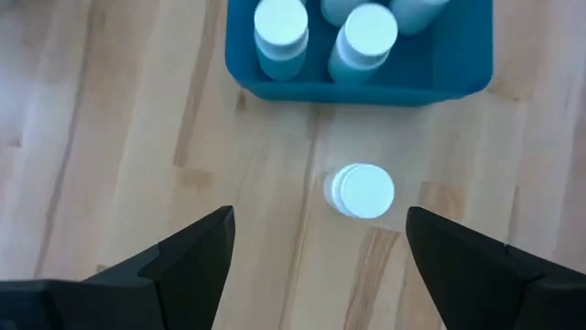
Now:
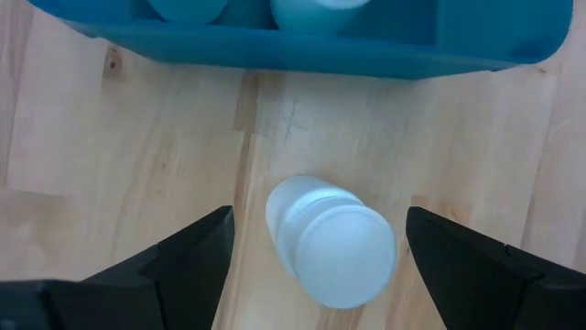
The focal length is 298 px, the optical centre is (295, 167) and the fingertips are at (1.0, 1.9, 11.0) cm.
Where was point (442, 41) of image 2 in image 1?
[435, 81]
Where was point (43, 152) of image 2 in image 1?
[205, 148]
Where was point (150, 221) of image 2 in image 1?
[256, 190]
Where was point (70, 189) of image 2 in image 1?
[216, 169]
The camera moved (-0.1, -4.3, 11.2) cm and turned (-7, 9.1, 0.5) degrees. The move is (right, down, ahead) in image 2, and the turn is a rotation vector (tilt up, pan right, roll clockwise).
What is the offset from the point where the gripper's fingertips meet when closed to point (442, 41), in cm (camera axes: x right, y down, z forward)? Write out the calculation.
Same point in image 1: (435, 81)
Lens distortion: small
With the camera's turn undone = (435, 81) rotated by (7, -9.1, -0.5) degrees = (384, 45)
Disparity in x = 384 - 442 = -58 px
Pixels from centre = 384 - 295 = 89 px
Depth = (focal length * move right - pixels from centre * move ahead) / disparity = (298 * (-0.1) - 89 * 11.2) / (-58) = (-29.8 - 996.8) / (-58) = -1026.6 / (-58) = 17.7 cm
Right of the camera = (x - centre x) * depth / focal length = (442 - 295) * 17.7 / 298 = 8.7 cm
Down from the camera = (y - centre y) * depth / focal length = (41 - 167) * 17.7 / 298 = -7.5 cm
Offset = (right, down, depth) - fingertips = (8.7, -7.5, 17.7) - (1.0, 1.9, 11.0) = (7.7, -9.4, 6.7) cm
Would closing now pinch that exact spot? no
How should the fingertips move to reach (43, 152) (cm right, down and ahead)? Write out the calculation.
Same point in image 1: (205, 148)
Lens distortion: small
With the camera's turn undone = (205, 148) rotated by (7, -9.1, -0.5) degrees = (148, 110)
Disparity in x = 148 - 43 = 105 px
Pixels from centre = 148 - 295 = -147 px
Depth = (focal length * move right - pixels from centre * move ahead) / disparity = (298 * (-0.1) - (-147) * 11.2) / 105 = (-29.8 - (-1646.4)) / 105 = 1616.6 / 105 = 15.4 cm
Right of the camera: about -13.2 cm
Down from the camera: about -0.8 cm
Offset = (right, down, depth) - fingertips = (-13.2, -0.8, 15.4) - (1.0, 1.9, 11.0) = (-14.2, -2.7, 4.4) cm
Would closing now pinch that exact spot? no
